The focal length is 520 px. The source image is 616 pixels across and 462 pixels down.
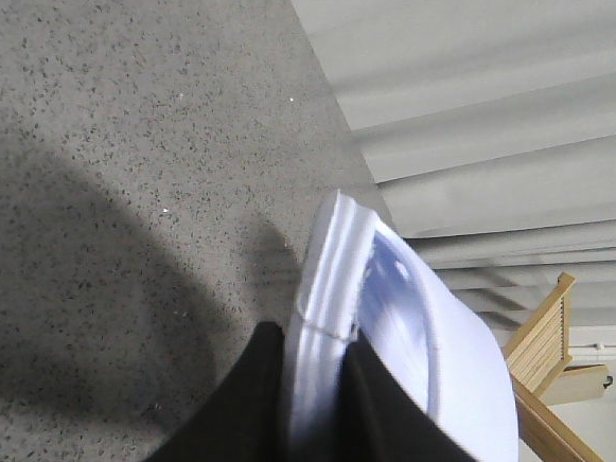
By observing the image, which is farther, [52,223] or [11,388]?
[52,223]

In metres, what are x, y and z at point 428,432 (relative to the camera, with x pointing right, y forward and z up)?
(0.017, 0.075, -0.028)

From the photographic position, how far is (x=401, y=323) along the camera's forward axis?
6.26 inches

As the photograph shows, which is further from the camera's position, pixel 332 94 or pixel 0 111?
pixel 332 94

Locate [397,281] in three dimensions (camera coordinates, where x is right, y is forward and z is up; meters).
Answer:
(0.027, 0.159, -0.015)

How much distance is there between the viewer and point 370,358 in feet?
0.317

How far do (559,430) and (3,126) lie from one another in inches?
35.94

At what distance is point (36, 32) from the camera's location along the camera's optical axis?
0.240m

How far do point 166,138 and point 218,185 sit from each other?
2.45 inches

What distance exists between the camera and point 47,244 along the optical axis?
0.237 meters

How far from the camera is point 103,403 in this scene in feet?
0.853

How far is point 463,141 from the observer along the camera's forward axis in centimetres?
69.8

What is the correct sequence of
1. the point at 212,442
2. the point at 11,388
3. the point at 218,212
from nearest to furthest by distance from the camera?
the point at 212,442, the point at 11,388, the point at 218,212

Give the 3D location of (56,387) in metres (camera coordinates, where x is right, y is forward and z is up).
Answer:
(-0.111, 0.236, -0.069)

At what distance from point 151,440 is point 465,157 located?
1.853 feet

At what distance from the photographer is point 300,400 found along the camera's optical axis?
0.094 m

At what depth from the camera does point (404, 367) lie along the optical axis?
0.160m

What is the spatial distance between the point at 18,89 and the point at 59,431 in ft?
0.497

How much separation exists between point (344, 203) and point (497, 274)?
1.015m

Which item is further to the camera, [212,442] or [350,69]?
[350,69]

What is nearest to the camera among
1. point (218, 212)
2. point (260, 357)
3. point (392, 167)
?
point (260, 357)

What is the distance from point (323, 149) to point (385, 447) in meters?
0.535

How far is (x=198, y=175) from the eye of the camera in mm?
352
